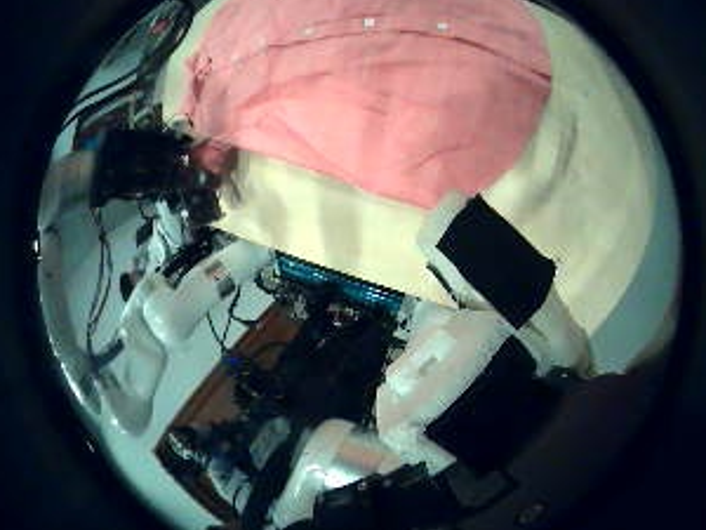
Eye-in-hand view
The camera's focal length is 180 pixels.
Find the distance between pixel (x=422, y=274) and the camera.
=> 0.244 meters
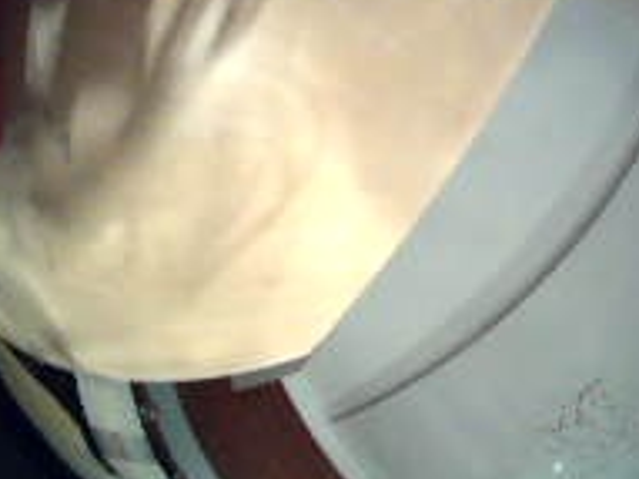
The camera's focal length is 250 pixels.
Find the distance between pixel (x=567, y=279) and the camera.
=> 0.419 meters
